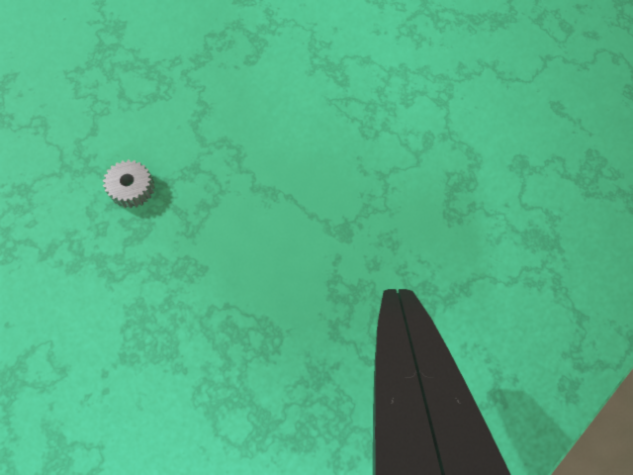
[request] from the fingertips, is the gear under 9.9cm away
Answer yes or no.
[reply] No.
[request] Compute the distance from the fingertips to the spot at <262, 313>.
[reply] 6.8cm.
[request] How far do the arm's fingertips sit from the spot at <345, 166>?
[reply] 9.2cm.
[request] How far off is the spot at <564, 169> from the hand's fingertips?
[reply] 14.6cm.
